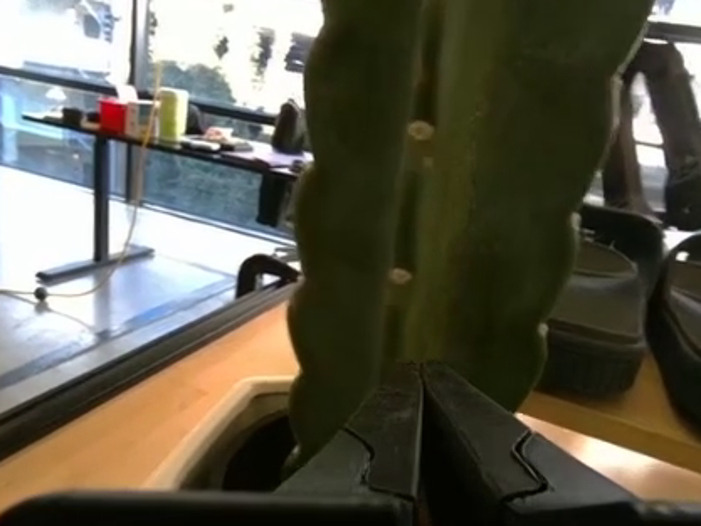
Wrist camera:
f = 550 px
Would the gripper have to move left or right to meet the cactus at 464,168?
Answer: right
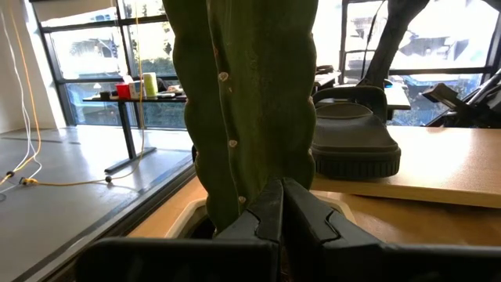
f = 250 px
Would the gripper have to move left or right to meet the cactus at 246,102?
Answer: left
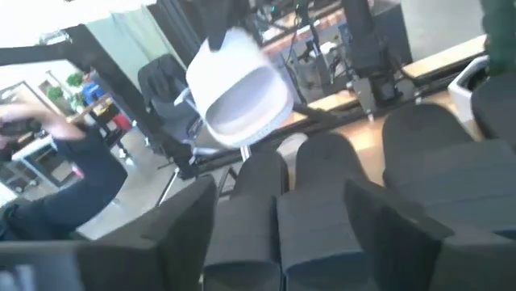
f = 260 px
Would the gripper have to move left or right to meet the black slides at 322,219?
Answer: right
